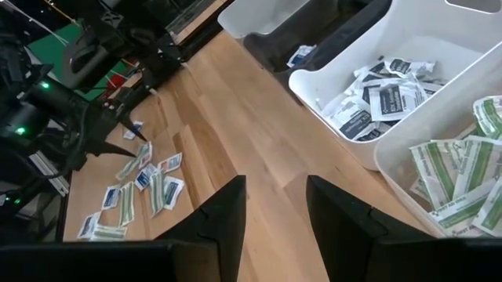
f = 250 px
the green-striped packet at (434, 153) tip-to-tip length: 2 in
less depth (the white bin at (429, 30) vs the green-striped packet at (434, 153)): the green-striped packet
the green-and-white packet at (453, 215) z-depth: 8 in
